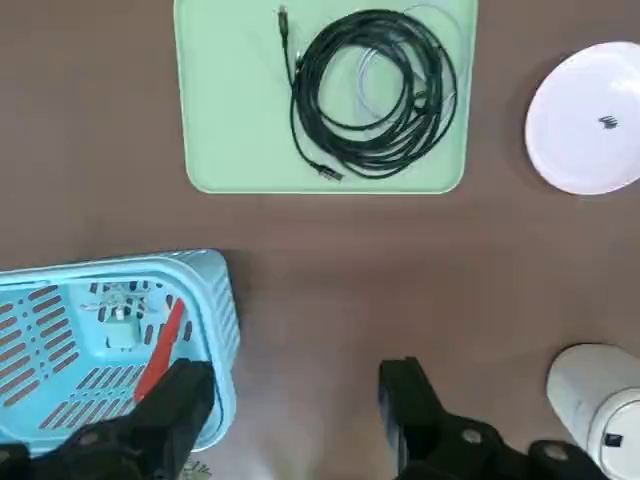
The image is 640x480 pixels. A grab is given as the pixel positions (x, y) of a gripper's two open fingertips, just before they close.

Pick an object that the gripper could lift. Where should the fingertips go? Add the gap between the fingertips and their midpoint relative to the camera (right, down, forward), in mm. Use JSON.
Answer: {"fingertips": [[101, 327], [149, 324]], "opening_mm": 79, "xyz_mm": [-310, 128, 603]}

